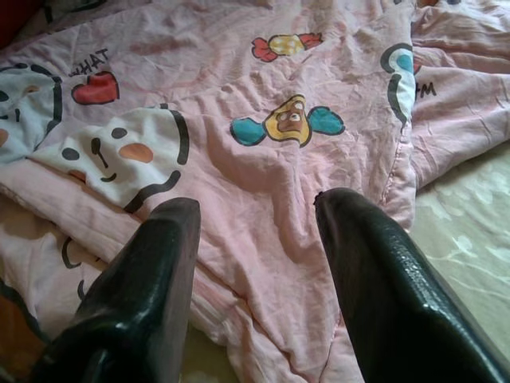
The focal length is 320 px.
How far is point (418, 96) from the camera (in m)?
0.415
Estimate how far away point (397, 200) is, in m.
0.319
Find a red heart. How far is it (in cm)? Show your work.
Location: (96, 87)
Opposite edges: (72, 97), (117, 84)
Size in the image = sqrt((117 - 72)^2 + (97 - 84)^2) = 47 px
Real size: about 6.4 cm
Depth = focal length * real size / size in the image = 320 * 6.4 / 47 = 43.6 cm
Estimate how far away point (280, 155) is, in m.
0.340
